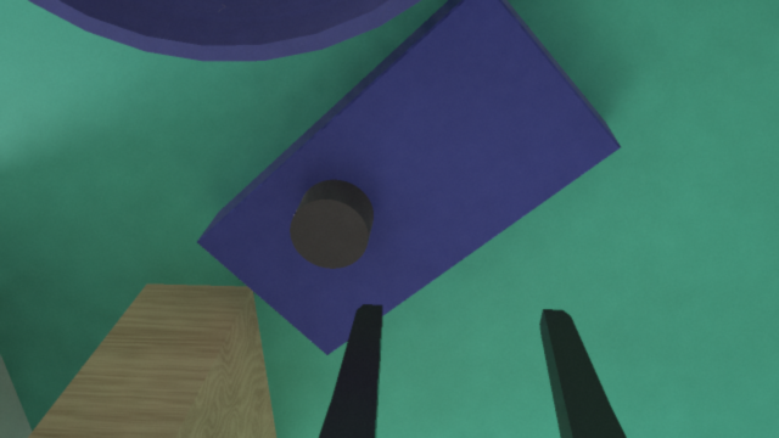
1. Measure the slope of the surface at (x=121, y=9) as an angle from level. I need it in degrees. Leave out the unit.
74
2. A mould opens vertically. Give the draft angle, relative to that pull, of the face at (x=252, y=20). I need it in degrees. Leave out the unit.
28
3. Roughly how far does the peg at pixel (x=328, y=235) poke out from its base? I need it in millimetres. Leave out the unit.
11
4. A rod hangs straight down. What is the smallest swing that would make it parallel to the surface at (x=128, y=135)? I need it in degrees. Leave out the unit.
90
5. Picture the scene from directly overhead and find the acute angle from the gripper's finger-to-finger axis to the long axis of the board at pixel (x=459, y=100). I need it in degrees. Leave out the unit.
44
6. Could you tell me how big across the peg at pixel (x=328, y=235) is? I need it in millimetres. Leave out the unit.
18
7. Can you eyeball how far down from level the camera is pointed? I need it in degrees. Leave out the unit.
62
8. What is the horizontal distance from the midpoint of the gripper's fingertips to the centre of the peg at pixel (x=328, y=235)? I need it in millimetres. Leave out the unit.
30
